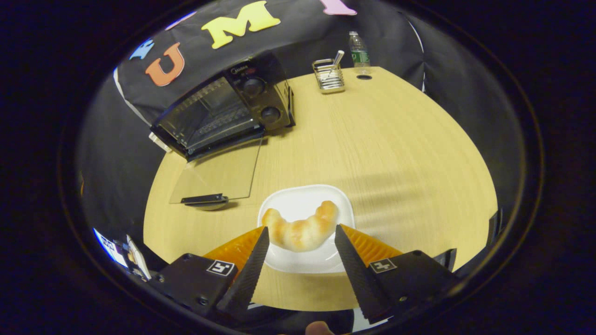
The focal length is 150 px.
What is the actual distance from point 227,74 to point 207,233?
14.45 inches

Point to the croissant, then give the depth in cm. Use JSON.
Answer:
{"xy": [300, 228], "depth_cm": 19.8}

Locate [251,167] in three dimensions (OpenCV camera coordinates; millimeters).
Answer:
(-104, -10, 319)

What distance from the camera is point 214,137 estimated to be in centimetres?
33.9

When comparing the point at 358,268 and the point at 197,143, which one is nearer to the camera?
the point at 358,268

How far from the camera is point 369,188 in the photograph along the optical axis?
220 millimetres

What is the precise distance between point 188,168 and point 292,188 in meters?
0.406

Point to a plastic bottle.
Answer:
[358, 49]

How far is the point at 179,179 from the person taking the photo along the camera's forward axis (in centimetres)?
40.5

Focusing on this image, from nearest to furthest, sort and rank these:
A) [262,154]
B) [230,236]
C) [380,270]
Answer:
[380,270] < [230,236] < [262,154]

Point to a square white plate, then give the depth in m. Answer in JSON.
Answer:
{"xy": [302, 197], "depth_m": 0.245}

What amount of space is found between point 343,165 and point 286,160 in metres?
0.116

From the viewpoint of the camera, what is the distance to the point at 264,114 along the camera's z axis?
0.949 feet

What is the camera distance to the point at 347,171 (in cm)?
24.7

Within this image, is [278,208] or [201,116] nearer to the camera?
[278,208]

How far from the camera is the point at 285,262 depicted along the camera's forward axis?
0.622 feet

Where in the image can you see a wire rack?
(328, 77)

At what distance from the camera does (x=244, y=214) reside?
0.851ft

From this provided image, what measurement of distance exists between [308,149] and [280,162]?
63mm

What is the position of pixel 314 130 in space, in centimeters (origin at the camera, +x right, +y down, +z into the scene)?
(3.7, -10.6, 32.5)

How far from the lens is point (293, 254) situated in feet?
0.637
